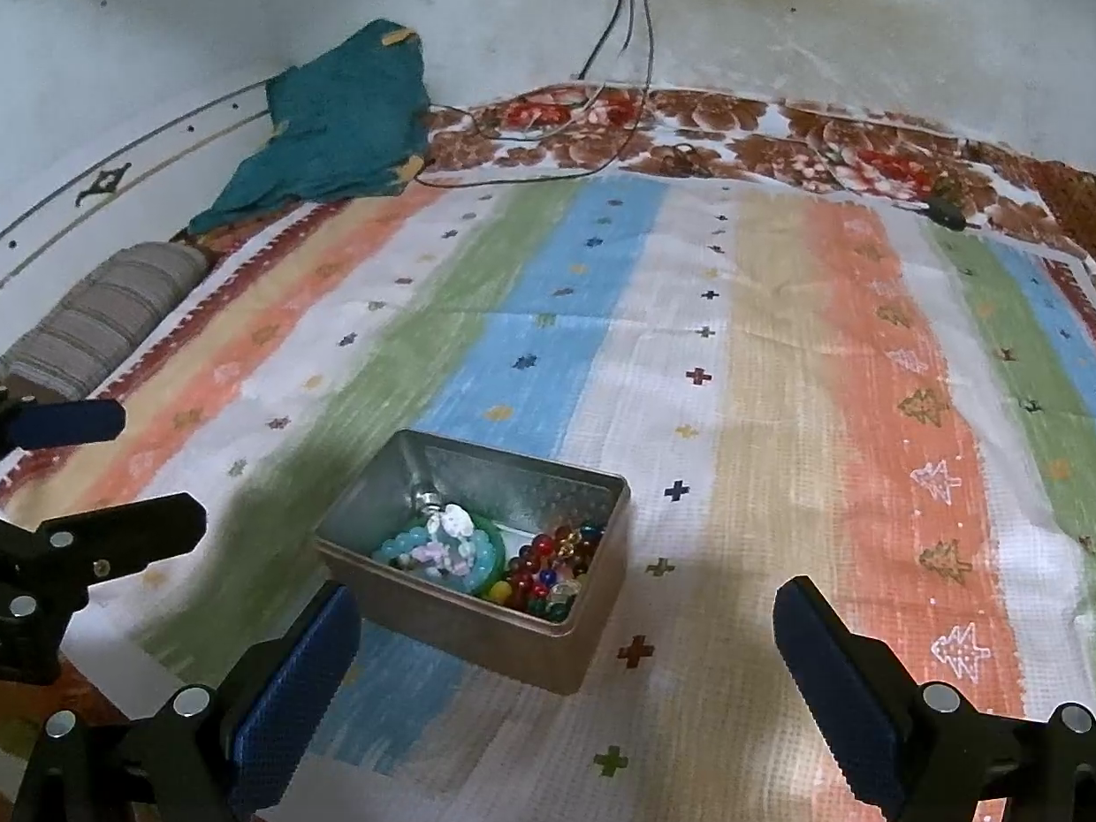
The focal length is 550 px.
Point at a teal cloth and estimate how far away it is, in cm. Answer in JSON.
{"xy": [348, 115], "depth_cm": 84.2}
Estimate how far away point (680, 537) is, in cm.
30.8
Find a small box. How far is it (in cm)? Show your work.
Position in the image: (525, 493)
Endpoints: (437, 646), (506, 451)
Span in pixels = sqrt((506 - 437)**2 + (646 - 451)**2) = 207 px
True span ~ 10.9 cm
Depth = focal length * true span / span in pixels = 550 * 10.9 / 207 = 29.0 cm
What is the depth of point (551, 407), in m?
0.400
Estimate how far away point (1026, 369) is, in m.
0.400
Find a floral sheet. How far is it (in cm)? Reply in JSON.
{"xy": [1026, 437], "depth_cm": 33.7}
